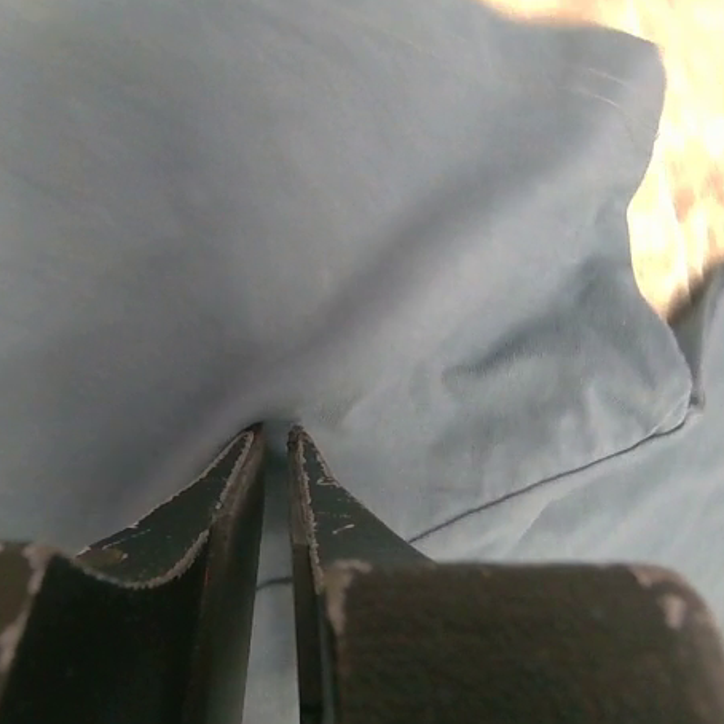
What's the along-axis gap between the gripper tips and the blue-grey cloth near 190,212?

Estimated 3.2 centimeters.

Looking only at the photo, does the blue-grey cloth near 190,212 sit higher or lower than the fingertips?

The blue-grey cloth near 190,212 is higher in the photo.

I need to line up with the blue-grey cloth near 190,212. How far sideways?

Just about 1.8 centimeters left.

